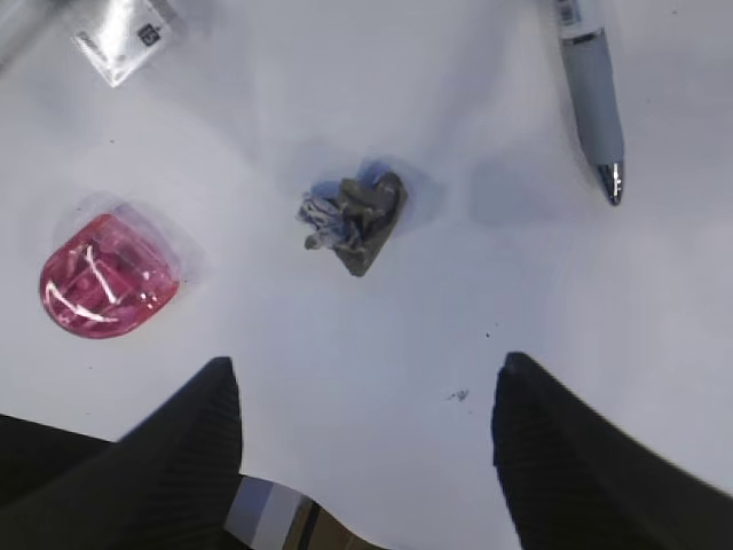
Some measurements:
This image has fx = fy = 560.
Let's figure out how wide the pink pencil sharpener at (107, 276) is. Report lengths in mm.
42 mm.
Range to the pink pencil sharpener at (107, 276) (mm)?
187 mm.
